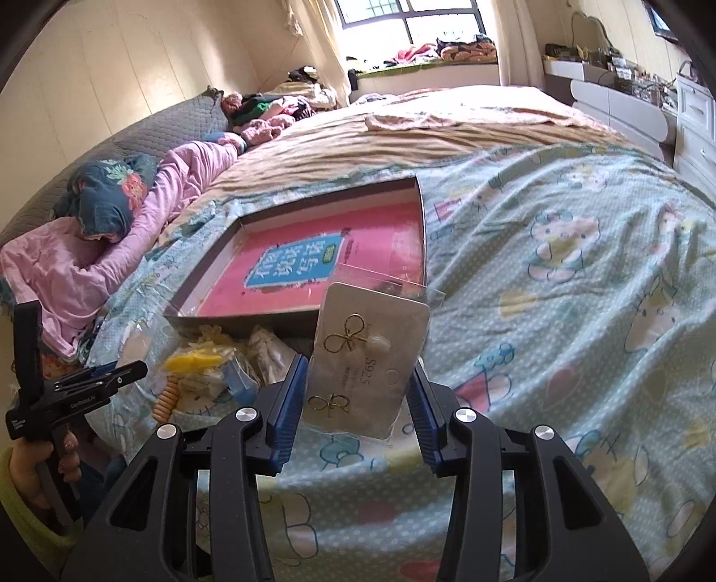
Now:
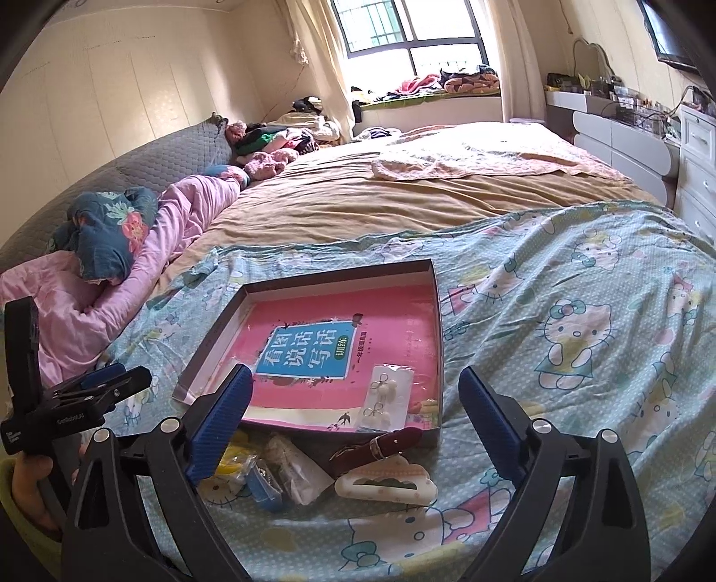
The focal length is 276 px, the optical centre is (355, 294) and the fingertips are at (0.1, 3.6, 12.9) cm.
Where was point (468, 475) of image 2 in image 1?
[461, 360]
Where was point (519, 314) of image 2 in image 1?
[504, 218]
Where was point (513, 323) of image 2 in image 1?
[498, 224]
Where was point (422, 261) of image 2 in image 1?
[408, 179]
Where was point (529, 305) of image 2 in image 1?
[514, 211]
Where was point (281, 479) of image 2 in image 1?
[259, 368]
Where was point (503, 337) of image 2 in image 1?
[488, 234]
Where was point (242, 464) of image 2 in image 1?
[220, 355]
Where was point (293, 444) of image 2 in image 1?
[276, 336]
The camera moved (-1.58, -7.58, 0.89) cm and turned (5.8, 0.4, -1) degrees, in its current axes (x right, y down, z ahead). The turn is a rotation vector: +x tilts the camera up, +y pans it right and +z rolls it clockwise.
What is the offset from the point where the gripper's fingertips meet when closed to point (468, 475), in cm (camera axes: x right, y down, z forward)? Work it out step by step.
In image 1: (461, 360)
Lens distortion: too large to triangulate
Estimated depth ≈ 16.8 cm
Right of the camera ≈ 8.9 cm
Down from the camera ≈ 14.2 cm
From the fingertips = (right, down, depth) − fingertips = (8.9, 14.2, 16.8) − (0.1, 3.6, 12.9) = (8.8, 10.6, 3.9) cm
If I closed now, would that point be between the fingertips? no
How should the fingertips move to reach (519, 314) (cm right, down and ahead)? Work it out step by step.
In image 1: (504, 218)
Lens distortion: too large to triangulate
Estimated depth ≈ 25.9 cm
Right of the camera ≈ 17.8 cm
Down from the camera ≈ 2.2 cm
From the fingertips = (right, down, depth) − fingertips = (17.8, 2.2, 25.9) − (0.1, 3.6, 12.9) = (17.7, -1.4, 13.0) cm
If I closed now, would that point be between the fingertips? no
